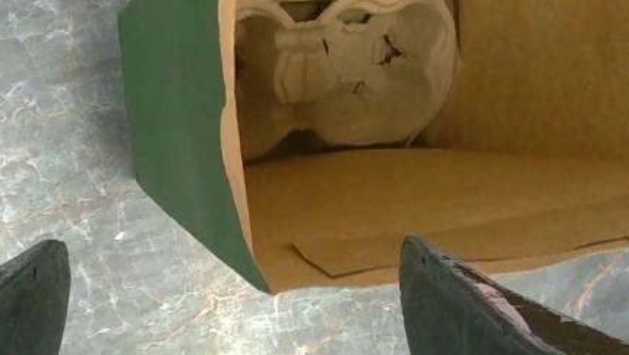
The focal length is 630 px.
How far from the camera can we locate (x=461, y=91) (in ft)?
1.452

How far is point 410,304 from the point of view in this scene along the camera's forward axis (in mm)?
142

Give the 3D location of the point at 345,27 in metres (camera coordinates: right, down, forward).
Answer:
(0.020, -0.102, 0.432)

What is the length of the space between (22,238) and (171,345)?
0.126m

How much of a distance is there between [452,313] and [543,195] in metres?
0.187

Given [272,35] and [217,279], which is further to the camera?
[217,279]

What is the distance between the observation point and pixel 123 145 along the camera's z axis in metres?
0.406

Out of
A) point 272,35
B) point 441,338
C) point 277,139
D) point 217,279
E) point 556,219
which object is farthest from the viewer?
point 217,279

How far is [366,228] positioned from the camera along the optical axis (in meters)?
0.247

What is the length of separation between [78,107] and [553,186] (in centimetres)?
27.9

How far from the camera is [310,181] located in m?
0.344

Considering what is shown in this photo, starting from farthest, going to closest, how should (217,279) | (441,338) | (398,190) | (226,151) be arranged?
1. (217,279)
2. (398,190)
3. (226,151)
4. (441,338)

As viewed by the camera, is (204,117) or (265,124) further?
(265,124)

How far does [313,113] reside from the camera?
16.71 inches

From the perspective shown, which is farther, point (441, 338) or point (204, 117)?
point (204, 117)

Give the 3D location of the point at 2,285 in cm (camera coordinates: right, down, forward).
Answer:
(-5.5, 1.9, 10.5)

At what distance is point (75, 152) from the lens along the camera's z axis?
39.4 centimetres

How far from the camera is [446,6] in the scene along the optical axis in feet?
1.408

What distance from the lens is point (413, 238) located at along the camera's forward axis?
0.145 m

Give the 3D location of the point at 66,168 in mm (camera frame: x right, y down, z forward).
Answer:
(-161, -6, 393)

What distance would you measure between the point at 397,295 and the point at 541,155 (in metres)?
0.179

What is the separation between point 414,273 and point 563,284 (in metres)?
0.476

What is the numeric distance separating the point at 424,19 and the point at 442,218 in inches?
8.31
